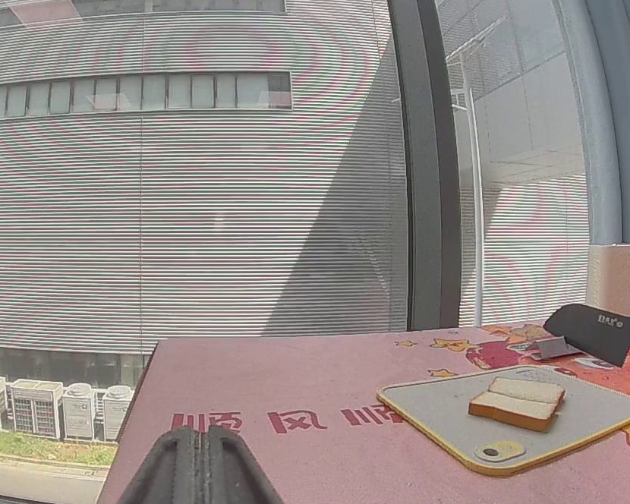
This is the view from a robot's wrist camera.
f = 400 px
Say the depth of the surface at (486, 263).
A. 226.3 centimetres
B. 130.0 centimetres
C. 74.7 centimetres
B

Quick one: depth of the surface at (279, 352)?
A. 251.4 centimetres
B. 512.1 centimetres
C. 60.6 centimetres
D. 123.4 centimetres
C

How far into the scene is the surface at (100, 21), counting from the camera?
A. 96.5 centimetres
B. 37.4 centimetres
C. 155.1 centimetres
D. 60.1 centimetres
A

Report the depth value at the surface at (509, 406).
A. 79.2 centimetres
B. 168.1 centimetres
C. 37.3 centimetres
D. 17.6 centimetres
C

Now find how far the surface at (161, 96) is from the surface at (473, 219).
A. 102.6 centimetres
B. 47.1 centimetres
A

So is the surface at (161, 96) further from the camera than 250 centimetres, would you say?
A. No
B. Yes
A

